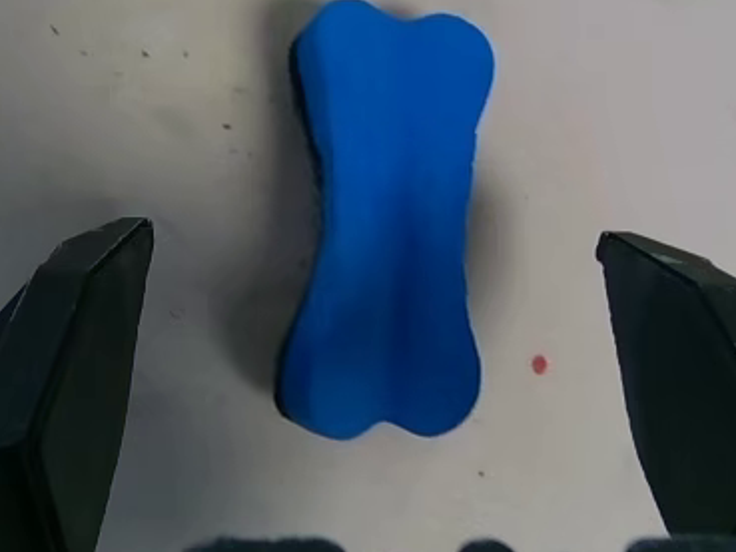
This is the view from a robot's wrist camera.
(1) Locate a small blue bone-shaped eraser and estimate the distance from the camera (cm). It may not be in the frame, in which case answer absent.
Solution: (391, 244), 12.5 centimeters
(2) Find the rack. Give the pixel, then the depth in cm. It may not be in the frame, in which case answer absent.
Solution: absent
